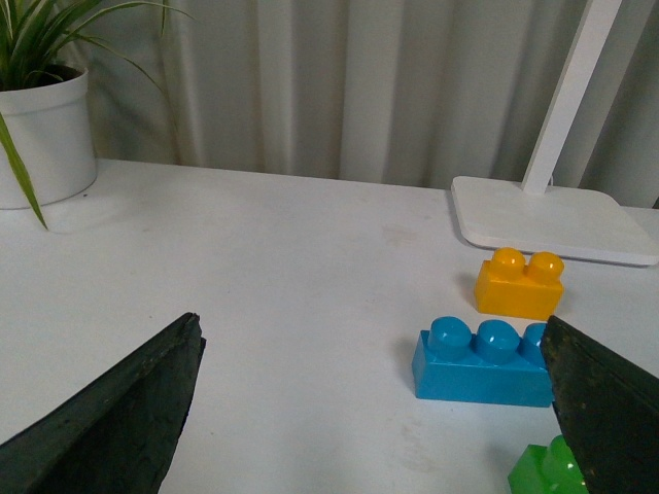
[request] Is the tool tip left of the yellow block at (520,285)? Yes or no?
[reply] yes
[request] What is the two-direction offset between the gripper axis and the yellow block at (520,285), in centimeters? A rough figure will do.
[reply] It's 15 cm right and 13 cm down.
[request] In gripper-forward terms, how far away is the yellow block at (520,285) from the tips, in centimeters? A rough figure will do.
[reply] The yellow block at (520,285) is 21 cm ahead.
